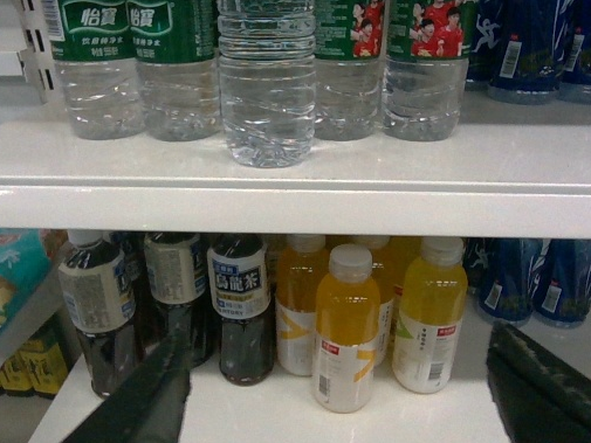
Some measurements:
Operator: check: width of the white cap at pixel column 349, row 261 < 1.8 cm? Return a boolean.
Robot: false
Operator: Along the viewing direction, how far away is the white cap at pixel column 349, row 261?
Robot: About 43.1 cm.
